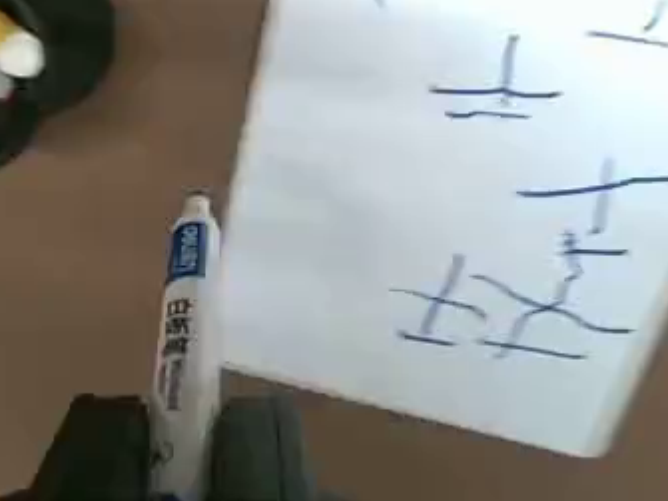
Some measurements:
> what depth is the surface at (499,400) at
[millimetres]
424 mm
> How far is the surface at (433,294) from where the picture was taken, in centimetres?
39.9 cm
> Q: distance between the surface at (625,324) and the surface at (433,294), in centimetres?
9.4 cm
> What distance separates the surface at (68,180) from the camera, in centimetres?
38.3 cm
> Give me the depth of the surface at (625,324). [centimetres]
40.3 cm
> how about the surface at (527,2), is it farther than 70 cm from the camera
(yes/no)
No
